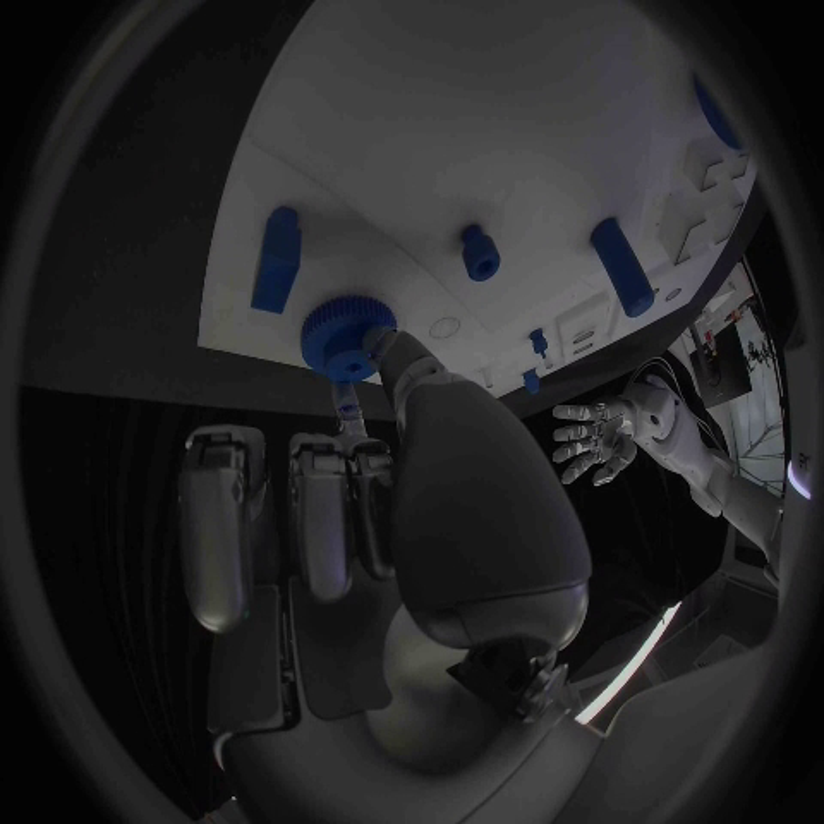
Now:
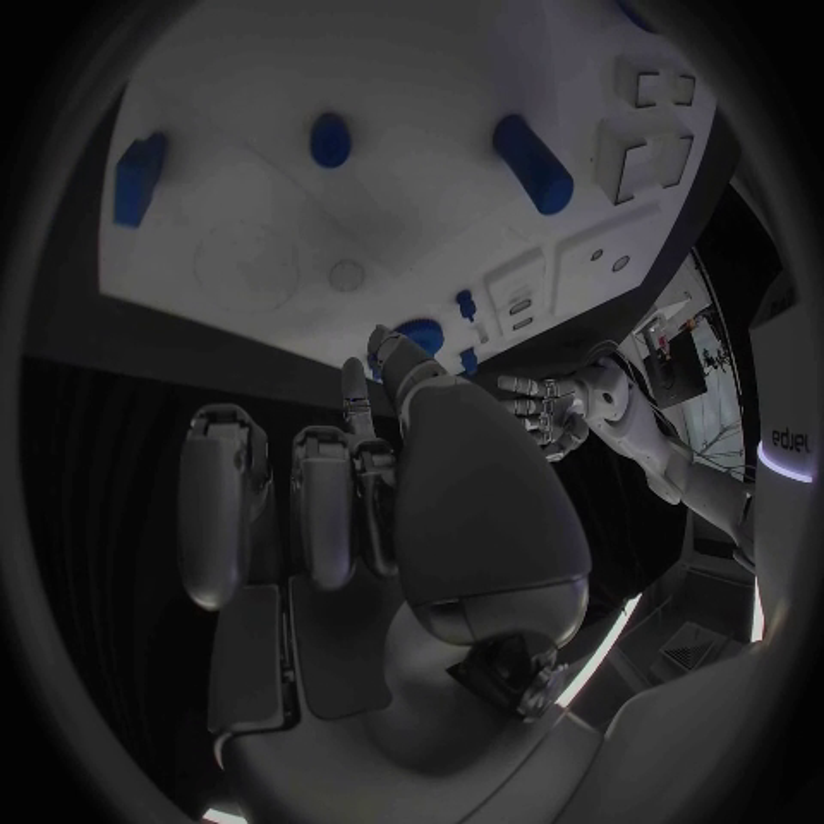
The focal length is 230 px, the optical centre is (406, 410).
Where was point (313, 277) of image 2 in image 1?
[415, 330]
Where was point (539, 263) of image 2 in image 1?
[605, 305]
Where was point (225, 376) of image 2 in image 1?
[310, 404]
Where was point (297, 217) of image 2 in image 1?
[413, 286]
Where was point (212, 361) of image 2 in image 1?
[300, 393]
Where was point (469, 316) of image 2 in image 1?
[541, 352]
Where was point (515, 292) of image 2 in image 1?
[582, 328]
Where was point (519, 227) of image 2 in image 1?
[591, 280]
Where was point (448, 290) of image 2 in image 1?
[524, 331]
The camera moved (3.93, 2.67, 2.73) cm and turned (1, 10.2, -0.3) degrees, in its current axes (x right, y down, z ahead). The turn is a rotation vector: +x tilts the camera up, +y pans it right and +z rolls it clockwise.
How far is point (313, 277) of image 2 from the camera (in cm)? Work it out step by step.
Match in image 1: (415, 330)
Lens distortion: too large to triangulate
Depth by eye ≈ 13.4 cm
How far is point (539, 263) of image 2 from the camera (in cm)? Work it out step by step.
Match in image 1: (605, 305)
Lens distortion: too large to triangulate
Depth by eye ≈ 16.0 cm
